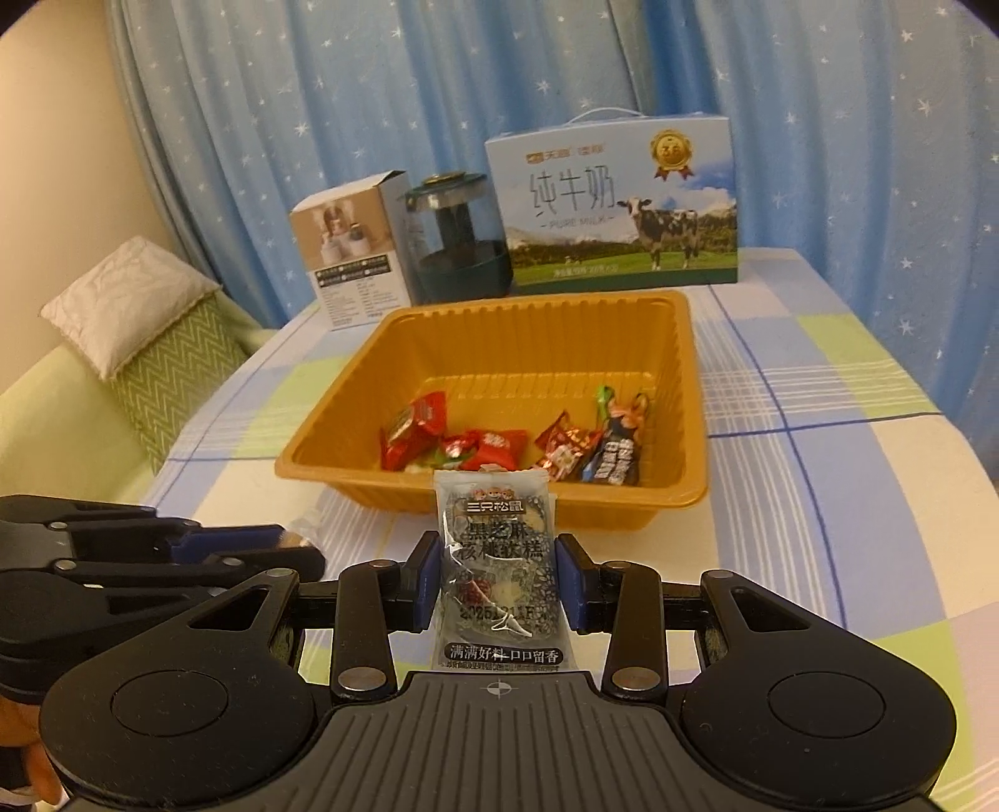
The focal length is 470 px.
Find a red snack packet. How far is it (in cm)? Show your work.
Pixel: (418, 426)
Opposite edges: (380, 463), (444, 402)
Span in pixels = √((444 - 380)² + (463 - 402)²) = 88 px
Physical span ≈ 6.9 cm
Depth = focal length · physical span / span in pixels = 470 · 6.9 / 88 = 36.9 cm
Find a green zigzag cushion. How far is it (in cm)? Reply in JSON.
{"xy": [161, 387], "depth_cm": 98.9}
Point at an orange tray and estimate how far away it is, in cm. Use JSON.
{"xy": [511, 362], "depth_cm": 41.7}
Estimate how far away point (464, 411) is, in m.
0.40
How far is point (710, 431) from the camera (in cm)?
32.1
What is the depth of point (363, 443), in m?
0.37
